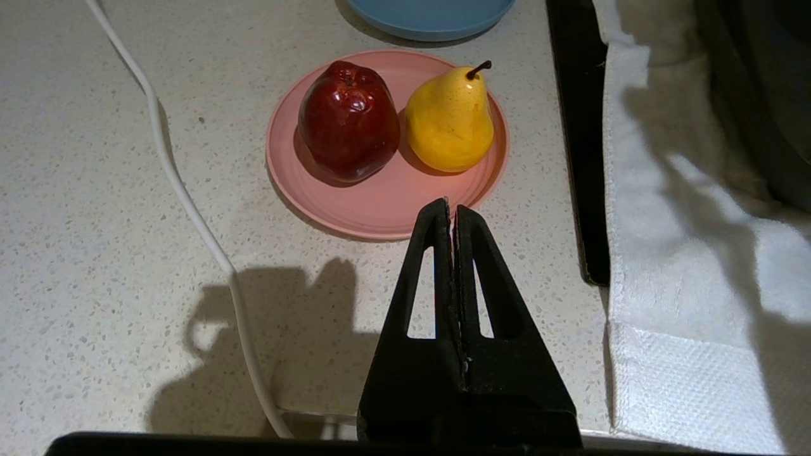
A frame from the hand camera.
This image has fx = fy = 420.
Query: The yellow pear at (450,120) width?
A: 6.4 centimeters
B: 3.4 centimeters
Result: A: 6.4 centimeters
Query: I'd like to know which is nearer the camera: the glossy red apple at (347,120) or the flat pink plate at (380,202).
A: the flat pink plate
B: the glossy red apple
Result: B: the glossy red apple
